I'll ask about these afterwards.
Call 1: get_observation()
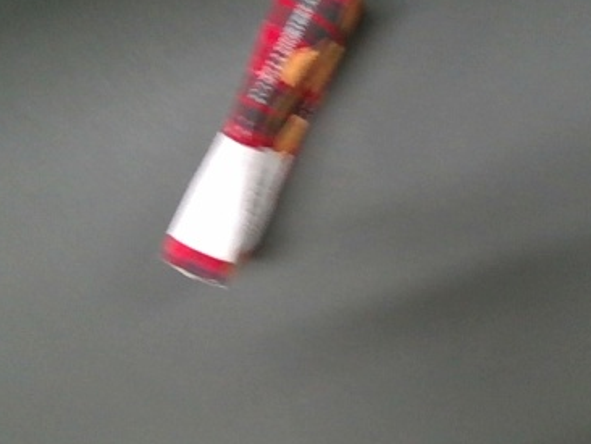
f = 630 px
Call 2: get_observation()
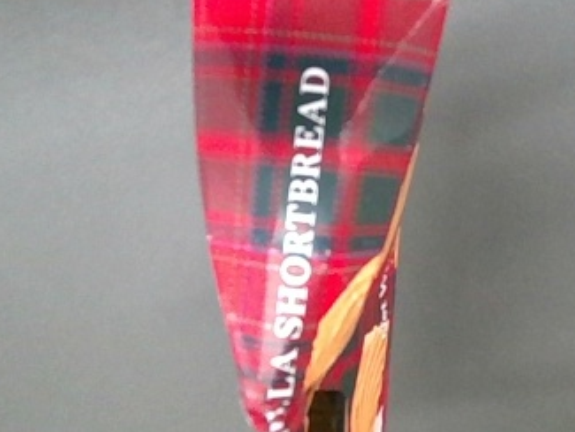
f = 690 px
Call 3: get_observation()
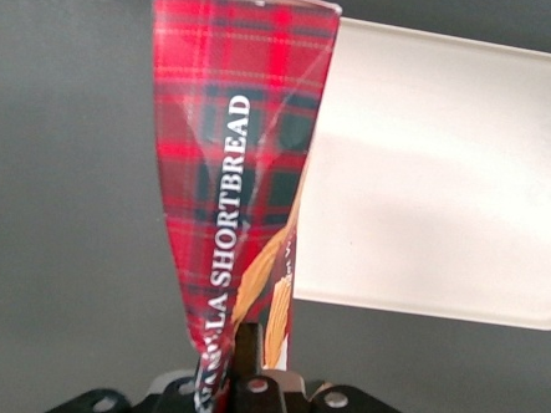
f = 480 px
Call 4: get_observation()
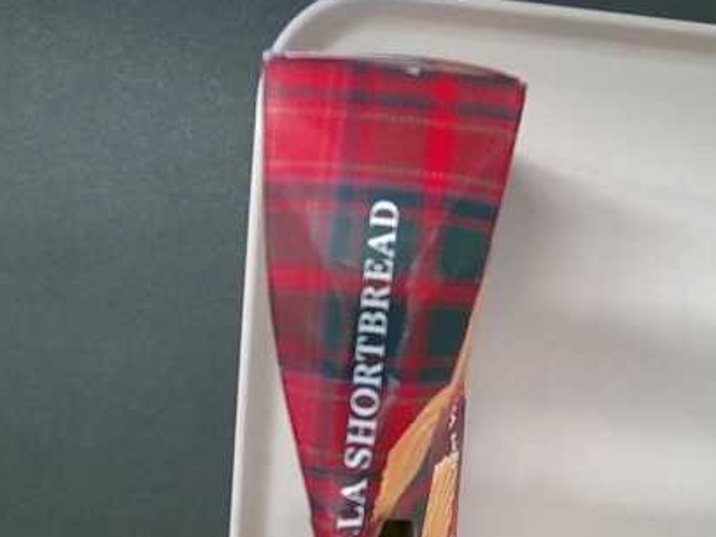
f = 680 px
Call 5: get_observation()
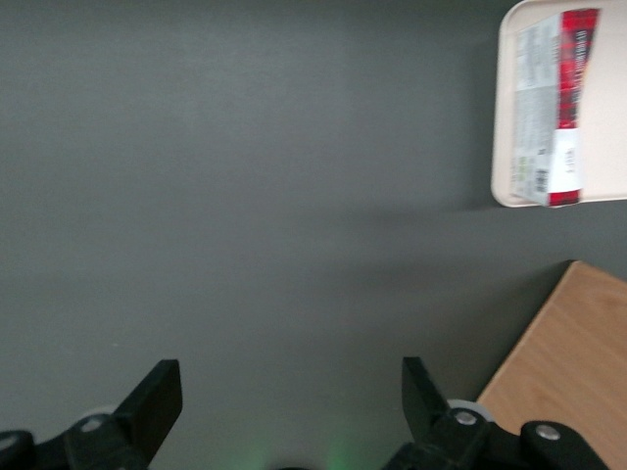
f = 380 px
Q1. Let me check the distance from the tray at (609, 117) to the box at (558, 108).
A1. 17 centimetres

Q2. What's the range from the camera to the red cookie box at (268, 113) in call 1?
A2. 38 centimetres

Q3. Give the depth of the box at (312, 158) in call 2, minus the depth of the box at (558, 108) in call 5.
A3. -32 centimetres

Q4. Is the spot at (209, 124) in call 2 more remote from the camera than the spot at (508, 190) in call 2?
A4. no

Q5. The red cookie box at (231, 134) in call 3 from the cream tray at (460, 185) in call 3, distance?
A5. 42 centimetres

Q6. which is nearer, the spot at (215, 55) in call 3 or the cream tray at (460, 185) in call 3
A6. the spot at (215, 55) in call 3

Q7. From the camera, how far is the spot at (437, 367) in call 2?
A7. 44 centimetres

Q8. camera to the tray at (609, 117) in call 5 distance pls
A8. 52 centimetres

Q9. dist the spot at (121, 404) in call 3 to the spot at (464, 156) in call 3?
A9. 43 centimetres

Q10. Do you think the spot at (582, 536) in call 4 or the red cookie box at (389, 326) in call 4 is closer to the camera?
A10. the red cookie box at (389, 326) in call 4

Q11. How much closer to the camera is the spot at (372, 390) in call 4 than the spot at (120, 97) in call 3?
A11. 34 centimetres

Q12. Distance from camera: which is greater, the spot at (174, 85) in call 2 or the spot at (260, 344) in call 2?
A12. the spot at (174, 85) in call 2

